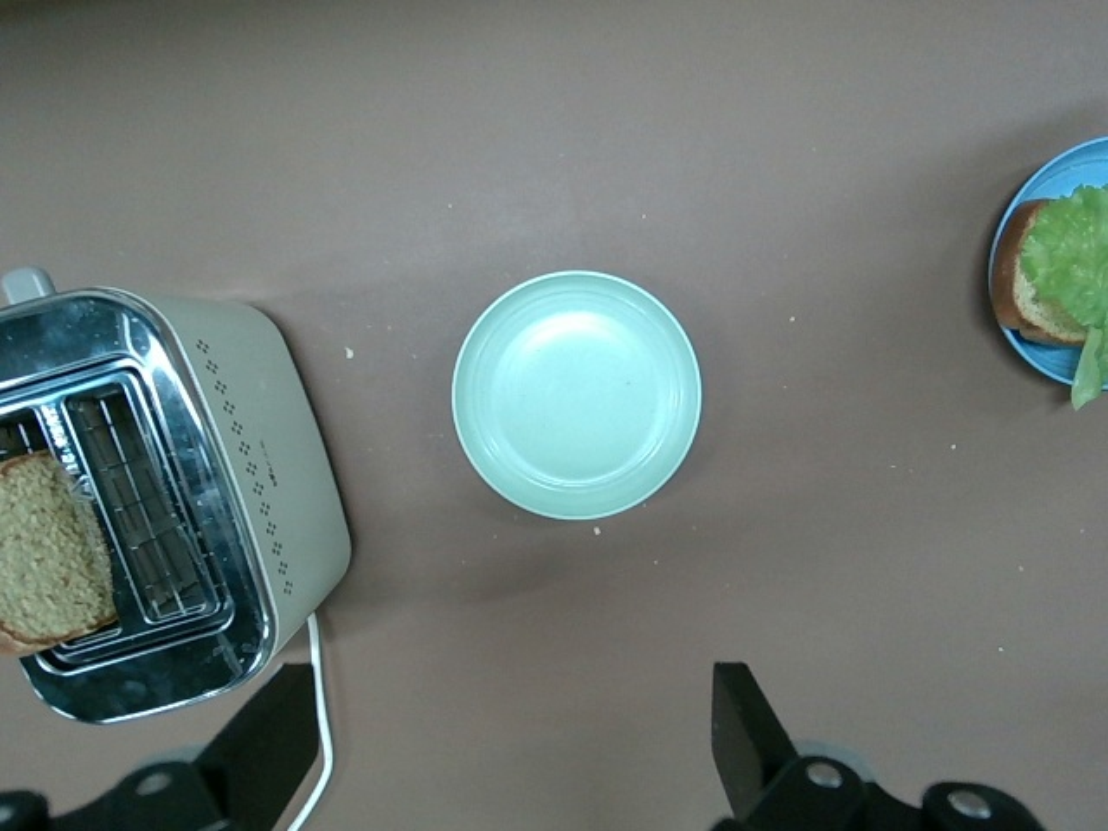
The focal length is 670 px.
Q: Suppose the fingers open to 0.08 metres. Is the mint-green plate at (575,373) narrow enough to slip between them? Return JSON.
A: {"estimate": false}
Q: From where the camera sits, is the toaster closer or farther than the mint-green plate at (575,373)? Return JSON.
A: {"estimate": "closer"}
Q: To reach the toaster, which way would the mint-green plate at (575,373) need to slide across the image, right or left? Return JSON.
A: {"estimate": "left"}
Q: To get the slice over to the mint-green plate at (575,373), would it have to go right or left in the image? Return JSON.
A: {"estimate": "right"}
